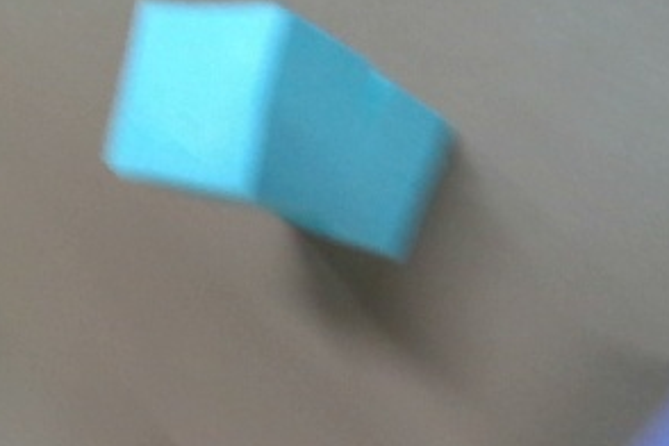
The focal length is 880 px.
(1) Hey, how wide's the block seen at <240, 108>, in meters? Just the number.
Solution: 0.059
